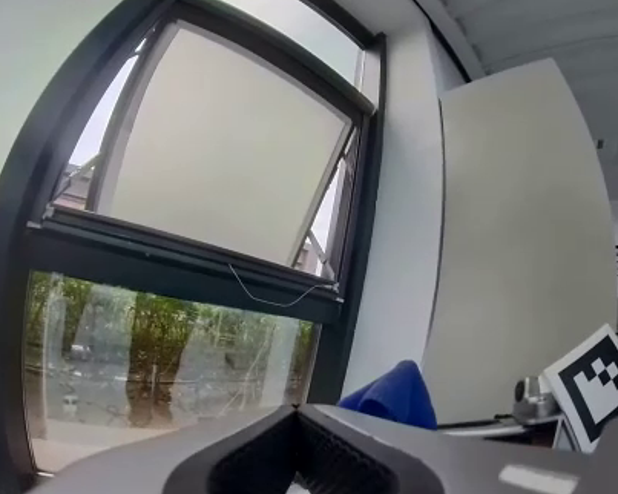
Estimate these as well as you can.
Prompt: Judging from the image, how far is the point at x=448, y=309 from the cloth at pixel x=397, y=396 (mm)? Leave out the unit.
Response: 473

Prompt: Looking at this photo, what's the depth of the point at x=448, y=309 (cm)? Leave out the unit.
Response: 51.5

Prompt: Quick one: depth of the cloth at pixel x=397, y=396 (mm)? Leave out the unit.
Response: 138

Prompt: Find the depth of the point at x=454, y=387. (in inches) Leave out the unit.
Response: 16.7

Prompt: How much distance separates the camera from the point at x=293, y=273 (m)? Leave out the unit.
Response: 0.641

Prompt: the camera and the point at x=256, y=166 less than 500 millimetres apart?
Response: no

